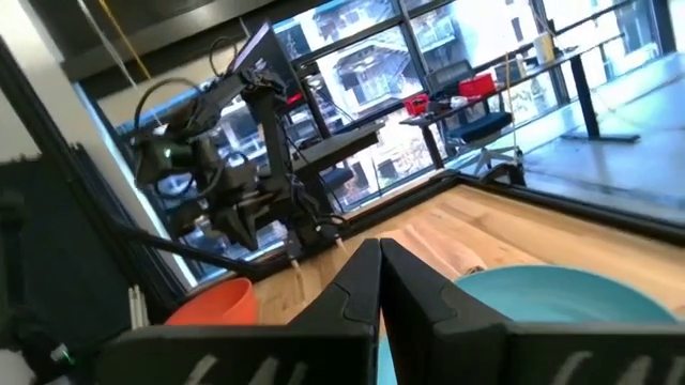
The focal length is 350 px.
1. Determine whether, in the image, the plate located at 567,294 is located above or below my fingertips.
below
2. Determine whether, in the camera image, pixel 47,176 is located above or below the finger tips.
above
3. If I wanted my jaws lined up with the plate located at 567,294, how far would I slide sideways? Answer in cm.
21.0 to the right
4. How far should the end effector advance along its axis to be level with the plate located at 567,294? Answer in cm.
19.6
